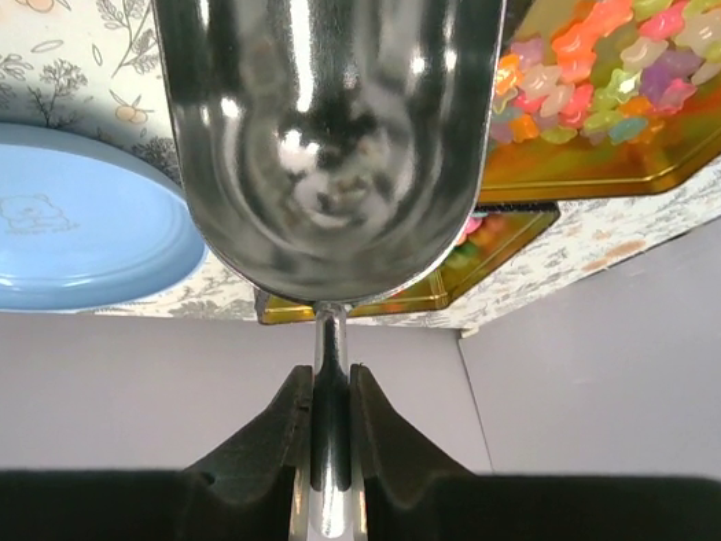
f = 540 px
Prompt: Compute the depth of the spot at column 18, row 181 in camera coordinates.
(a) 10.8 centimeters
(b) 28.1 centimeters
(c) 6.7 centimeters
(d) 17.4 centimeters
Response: (b) 28.1 centimeters

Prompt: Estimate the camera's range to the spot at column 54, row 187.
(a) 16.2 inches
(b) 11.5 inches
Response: (b) 11.5 inches

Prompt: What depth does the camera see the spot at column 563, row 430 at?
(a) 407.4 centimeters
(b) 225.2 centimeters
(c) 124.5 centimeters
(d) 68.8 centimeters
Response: (d) 68.8 centimeters

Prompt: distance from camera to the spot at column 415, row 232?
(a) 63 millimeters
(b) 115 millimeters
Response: (b) 115 millimeters

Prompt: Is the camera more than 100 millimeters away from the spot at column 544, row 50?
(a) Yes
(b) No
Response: (a) Yes

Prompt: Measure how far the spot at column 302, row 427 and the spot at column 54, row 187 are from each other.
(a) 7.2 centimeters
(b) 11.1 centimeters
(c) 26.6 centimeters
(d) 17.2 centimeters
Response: (c) 26.6 centimeters

